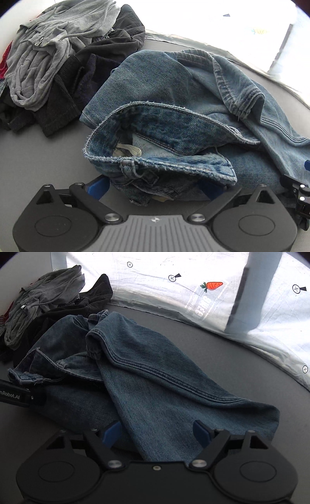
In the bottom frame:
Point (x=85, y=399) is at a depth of 18.2 cm.
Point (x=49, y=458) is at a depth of 4.8 cm.
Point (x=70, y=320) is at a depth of 24.1 cm.
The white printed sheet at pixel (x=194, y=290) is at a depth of 38.3 cm.
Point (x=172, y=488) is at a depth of 4.2 cm.
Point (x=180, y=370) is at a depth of 19.5 cm.
